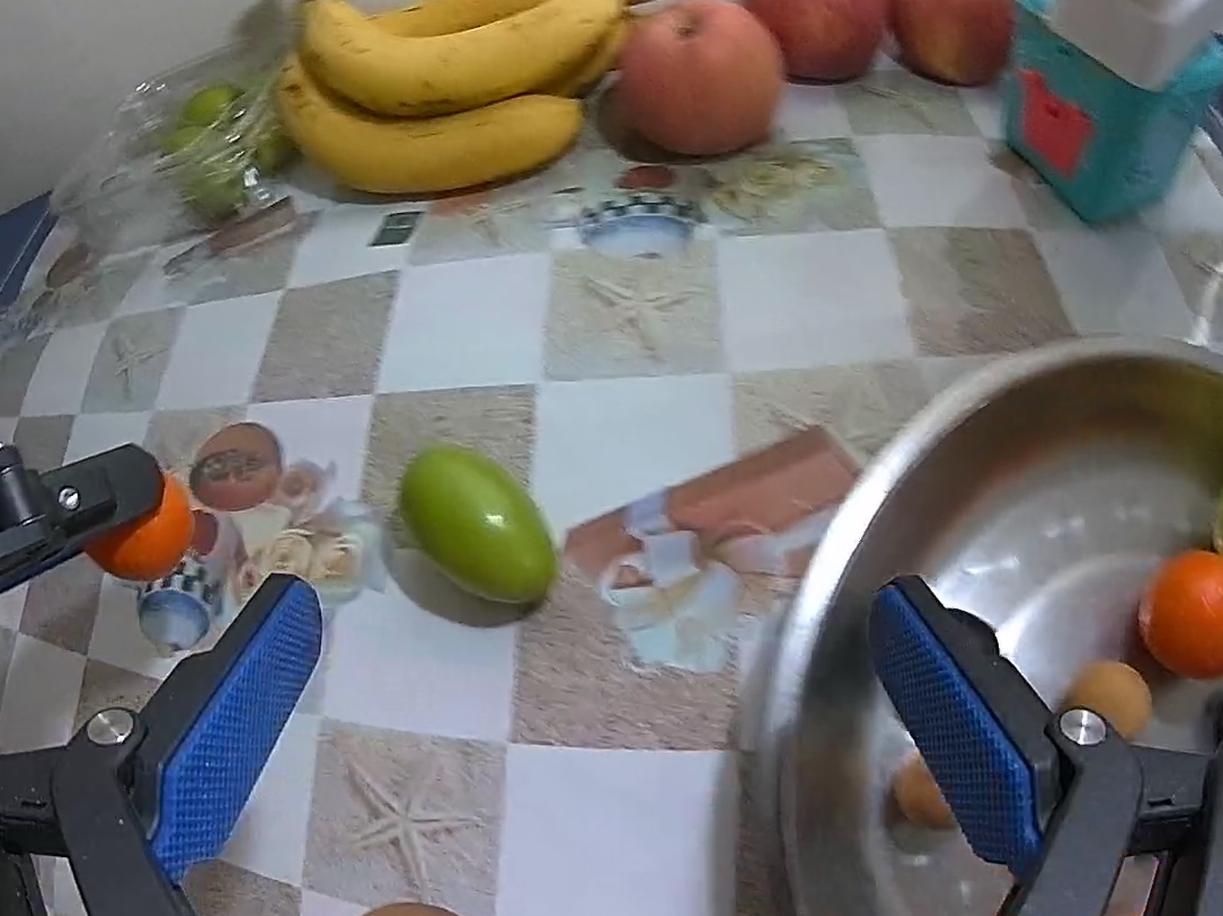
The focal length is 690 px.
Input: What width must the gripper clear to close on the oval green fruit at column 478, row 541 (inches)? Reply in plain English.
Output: Measured across, the oval green fruit at column 478, row 541 comes to 1.3 inches.
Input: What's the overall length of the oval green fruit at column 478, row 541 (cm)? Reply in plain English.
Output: The estimated length of the oval green fruit at column 478, row 541 is 5.6 centimeters.
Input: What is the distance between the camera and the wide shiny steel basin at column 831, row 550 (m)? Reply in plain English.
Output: The depth of the wide shiny steel basin at column 831, row 550 is 0.161 meters.
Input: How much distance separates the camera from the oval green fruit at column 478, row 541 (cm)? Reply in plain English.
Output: In this image, the depth of the oval green fruit at column 478, row 541 is roughly 18.7 centimeters.
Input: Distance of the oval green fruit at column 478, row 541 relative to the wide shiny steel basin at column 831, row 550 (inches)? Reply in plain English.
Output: Measured in 3D, the distance from the wide shiny steel basin at column 831, row 550 to the oval green fruit at column 478, row 541 is 3.7 inches.
